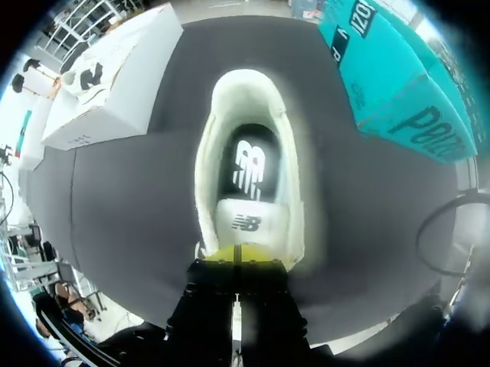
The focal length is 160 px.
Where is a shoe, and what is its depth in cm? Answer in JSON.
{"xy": [247, 194], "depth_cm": 15.6}
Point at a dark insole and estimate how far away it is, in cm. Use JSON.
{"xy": [249, 171], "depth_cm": 15.6}
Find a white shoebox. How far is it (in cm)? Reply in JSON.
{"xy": [112, 110], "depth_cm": 13.3}
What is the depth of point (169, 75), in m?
0.220
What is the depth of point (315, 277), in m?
0.181
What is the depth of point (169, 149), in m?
0.210
